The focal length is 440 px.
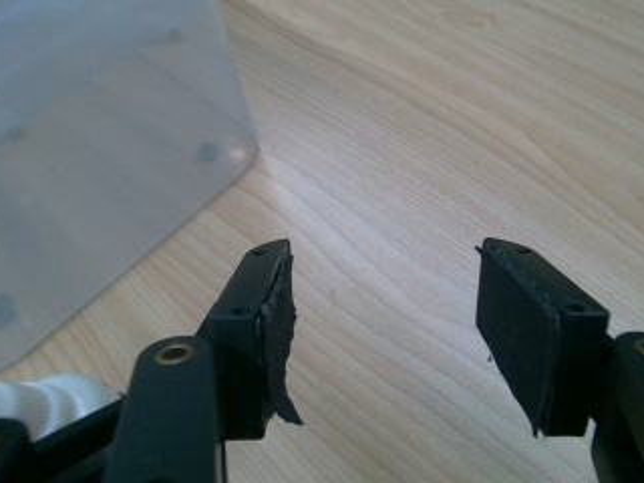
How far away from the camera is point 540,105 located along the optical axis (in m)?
0.234

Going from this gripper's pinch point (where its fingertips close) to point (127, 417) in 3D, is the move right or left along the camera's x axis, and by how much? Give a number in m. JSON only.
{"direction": "left", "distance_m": 0.040}

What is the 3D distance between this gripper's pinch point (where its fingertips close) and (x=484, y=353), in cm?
8.6

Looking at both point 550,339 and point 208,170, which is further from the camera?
point 208,170

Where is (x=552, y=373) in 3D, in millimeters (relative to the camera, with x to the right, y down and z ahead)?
(38, 21, 69)

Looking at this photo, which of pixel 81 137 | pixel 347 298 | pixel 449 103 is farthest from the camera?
pixel 449 103

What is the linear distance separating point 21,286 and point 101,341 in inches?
1.47

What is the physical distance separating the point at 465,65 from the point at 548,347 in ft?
0.745

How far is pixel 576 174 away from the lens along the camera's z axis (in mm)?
210

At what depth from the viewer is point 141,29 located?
0.477 feet

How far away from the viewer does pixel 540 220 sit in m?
0.199

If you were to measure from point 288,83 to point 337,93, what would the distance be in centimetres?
3.0

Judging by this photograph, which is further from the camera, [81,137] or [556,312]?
[81,137]

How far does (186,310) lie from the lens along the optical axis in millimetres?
194

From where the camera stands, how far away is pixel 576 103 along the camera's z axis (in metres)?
0.232

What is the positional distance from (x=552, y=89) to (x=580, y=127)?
3.0 cm

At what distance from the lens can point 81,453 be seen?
6.4cm

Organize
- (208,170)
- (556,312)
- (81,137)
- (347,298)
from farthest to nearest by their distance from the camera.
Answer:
(208,170), (347,298), (81,137), (556,312)

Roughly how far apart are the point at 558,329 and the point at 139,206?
172 millimetres

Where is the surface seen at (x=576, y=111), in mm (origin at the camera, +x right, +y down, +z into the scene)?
(139, -71, 229)

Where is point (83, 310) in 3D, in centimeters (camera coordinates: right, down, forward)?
(-10.5, 3.1, 20.0)

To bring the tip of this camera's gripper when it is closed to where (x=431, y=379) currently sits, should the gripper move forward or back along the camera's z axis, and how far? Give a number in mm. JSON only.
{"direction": "forward", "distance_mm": 57}

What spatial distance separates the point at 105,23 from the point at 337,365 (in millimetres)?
142

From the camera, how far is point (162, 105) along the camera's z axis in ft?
0.561

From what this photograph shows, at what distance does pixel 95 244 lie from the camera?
0.189m

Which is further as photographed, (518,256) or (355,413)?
(355,413)

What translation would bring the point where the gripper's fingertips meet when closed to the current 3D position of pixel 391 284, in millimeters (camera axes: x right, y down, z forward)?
(15, 12, 79)
